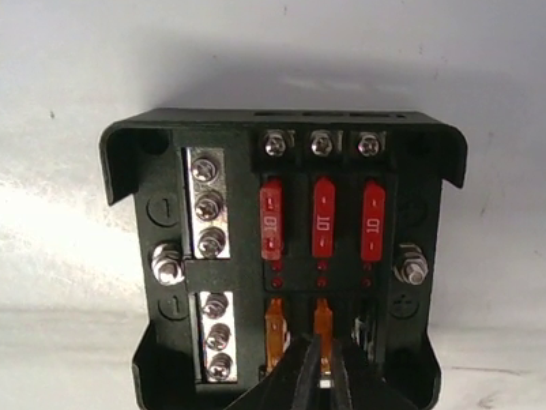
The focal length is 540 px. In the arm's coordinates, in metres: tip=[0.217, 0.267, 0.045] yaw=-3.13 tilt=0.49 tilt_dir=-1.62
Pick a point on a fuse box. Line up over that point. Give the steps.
Fuse box: pixel (286, 224)
Spot straight below the gripper: (314, 342)
Gap right in the picture ~ -0.007 m
Gap up in the picture ~ 0.034 m
Picture right, in the arm's axes = (cos(yaw), sin(yaw)) = (cos(-3.13), sin(-3.13)) = (-1.000, -0.012)
Picture up, in the arm's axes = (-sin(yaw), cos(yaw)) = (0.012, -1.000)
Move = gap right * picture right + gap up * picture up = -0.007 * (-1.000, -0.012) + 0.034 * (0.012, -1.000) = (0.007, -0.034) m
Goal = tip + move = (0.217, 0.267) + (0.007, -0.034) = (0.224, 0.233) m
Length of the move = sqrt(0.007**2 + (-0.034)**2) = 0.035 m
Lined up to begin with (within 0.02 m)? 0.035 >= 0.02, so no
